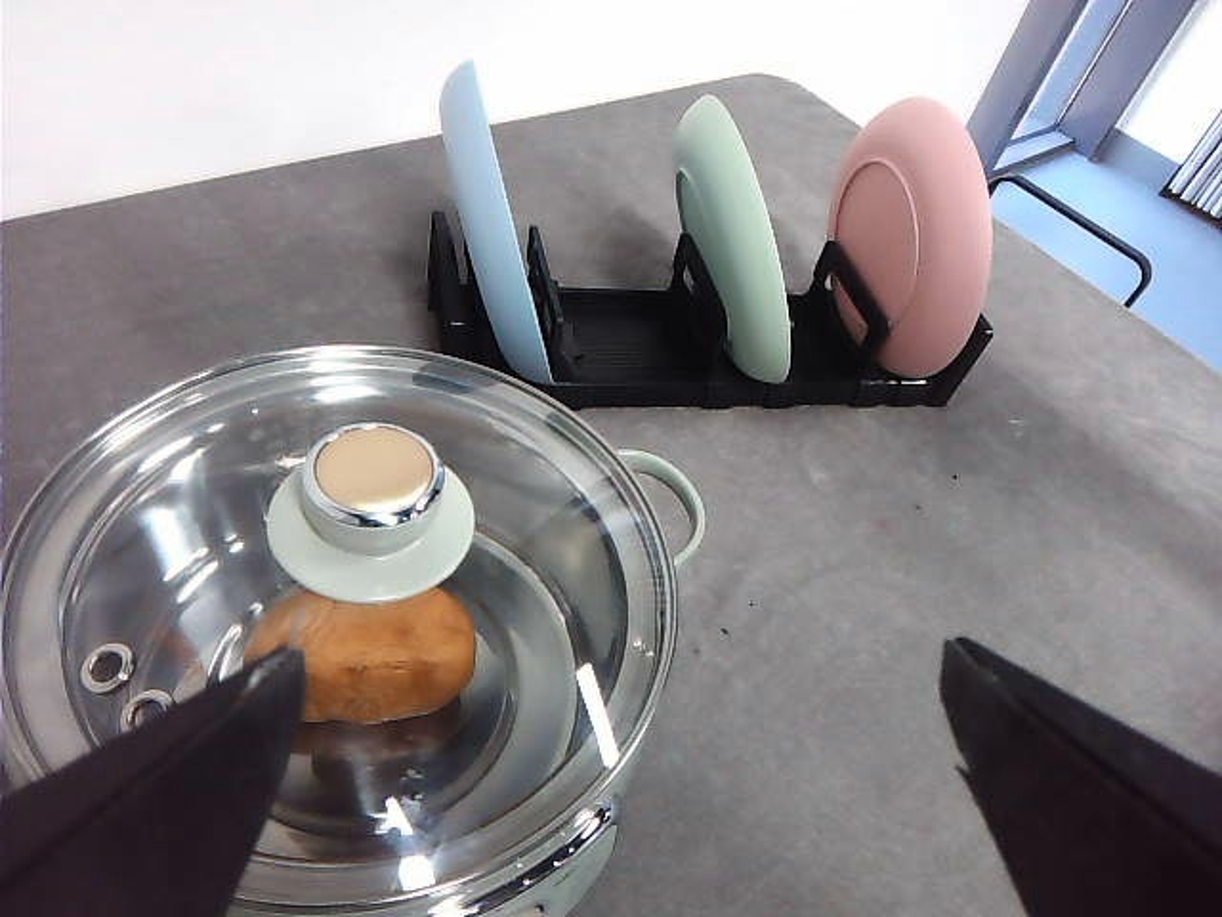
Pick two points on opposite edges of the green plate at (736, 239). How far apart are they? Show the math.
Real span ≈ 19.7 cm
Edges: (687, 107), (772, 383)
Span in the image = √((772 - 687)² + (383 - 107)²) = 289 px
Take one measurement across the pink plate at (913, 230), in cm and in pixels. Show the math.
Real span ≈ 19.2 cm
Edges: (910, 100), (910, 375)
Span in the image = 375 - 100 = 275 px
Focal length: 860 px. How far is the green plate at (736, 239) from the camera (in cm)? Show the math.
Distance = focal length × real span / span in the image = 860 × 19.7 / 289 = 58.6 cm
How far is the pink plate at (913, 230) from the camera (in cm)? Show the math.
Distance = focal length × real span / span in the image = 860 × 19.2 / 275 = 60.0 cm
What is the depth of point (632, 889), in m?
0.41
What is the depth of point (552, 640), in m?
0.44
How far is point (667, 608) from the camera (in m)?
0.36
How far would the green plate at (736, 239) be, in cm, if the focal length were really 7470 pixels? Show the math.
Distance = focal length × real span / span in the image = 7470 × 19.7 / 289 = 509.2 cm
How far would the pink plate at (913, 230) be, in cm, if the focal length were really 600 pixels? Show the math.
Distance = focal length × real span / span in the image = 600 × 19.2 / 275 = 41.9 cm
